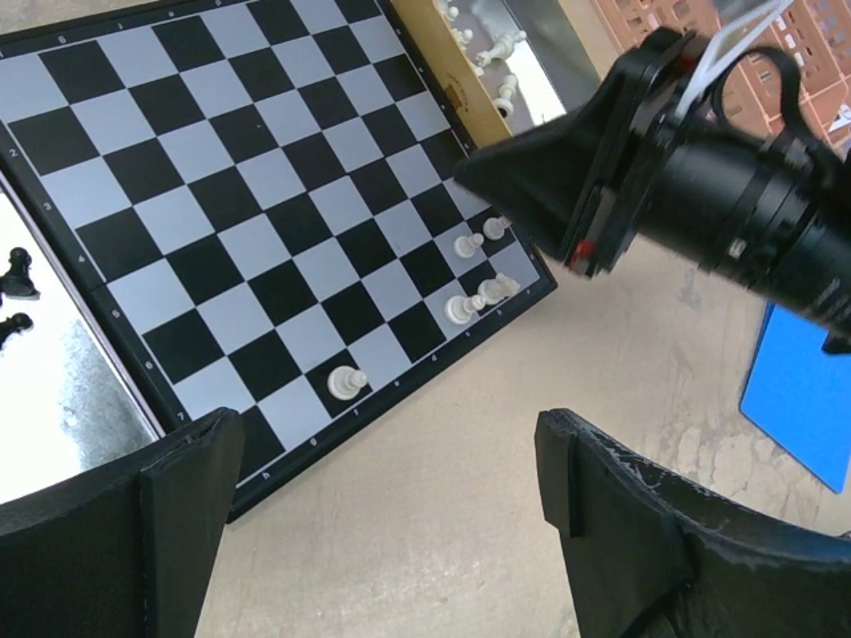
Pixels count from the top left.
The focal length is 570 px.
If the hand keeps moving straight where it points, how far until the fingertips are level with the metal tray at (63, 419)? 7.7 cm
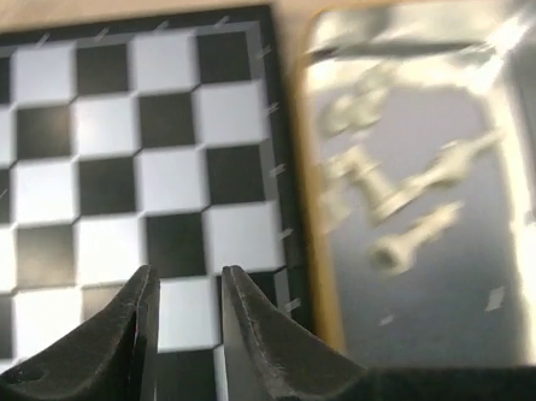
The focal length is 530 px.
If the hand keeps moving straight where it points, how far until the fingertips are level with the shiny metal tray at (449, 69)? 15.1 cm
